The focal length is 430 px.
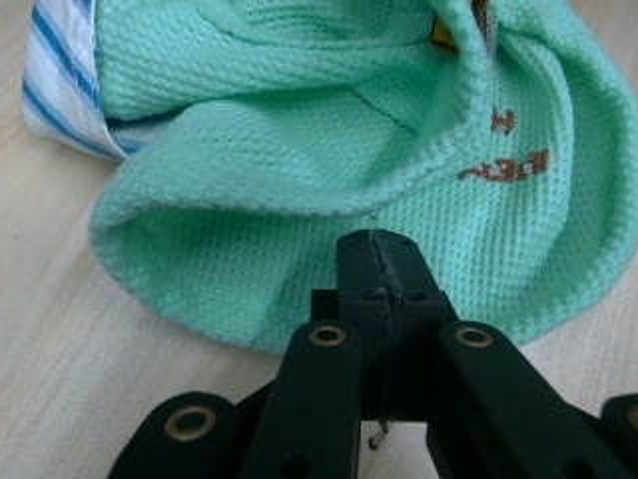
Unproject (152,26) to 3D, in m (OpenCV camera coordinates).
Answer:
(-0.035, -0.045, 0.092)

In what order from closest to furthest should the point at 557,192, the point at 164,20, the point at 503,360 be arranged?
the point at 503,360, the point at 164,20, the point at 557,192

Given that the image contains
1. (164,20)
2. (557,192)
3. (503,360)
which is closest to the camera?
(503,360)

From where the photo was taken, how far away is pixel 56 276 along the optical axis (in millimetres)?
111

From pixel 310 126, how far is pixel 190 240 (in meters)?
0.038

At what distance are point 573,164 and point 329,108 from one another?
7.2 centimetres

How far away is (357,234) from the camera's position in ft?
0.312

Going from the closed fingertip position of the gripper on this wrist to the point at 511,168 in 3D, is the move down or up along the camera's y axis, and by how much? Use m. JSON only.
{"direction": "up", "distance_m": 0.028}

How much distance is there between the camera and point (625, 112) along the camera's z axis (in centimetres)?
11.3

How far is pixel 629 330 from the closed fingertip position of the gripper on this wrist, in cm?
7.4

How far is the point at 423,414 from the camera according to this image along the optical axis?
0.076m

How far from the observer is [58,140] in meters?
0.116

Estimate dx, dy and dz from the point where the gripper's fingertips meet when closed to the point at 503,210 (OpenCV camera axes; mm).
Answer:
(39, -16, 8)

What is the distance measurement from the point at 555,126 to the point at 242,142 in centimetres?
8.9

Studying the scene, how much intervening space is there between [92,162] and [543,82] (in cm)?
13.0

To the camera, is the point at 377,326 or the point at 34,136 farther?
the point at 34,136

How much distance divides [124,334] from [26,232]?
3.8cm

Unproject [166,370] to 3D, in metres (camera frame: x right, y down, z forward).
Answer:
(-0.037, 0.032, 0.106)

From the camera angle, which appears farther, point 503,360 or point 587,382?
point 587,382

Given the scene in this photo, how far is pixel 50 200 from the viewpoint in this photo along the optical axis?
0.382ft

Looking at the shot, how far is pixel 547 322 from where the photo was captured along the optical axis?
102 mm

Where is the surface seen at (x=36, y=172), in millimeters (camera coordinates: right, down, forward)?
(-76, -18, 118)

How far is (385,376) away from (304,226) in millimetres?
37

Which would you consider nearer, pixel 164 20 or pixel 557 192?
pixel 164 20

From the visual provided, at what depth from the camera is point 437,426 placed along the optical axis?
0.072 m

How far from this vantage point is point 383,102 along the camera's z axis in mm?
104

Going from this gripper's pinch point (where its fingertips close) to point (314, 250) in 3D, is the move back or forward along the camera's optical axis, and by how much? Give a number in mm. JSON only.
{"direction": "back", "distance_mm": 17}
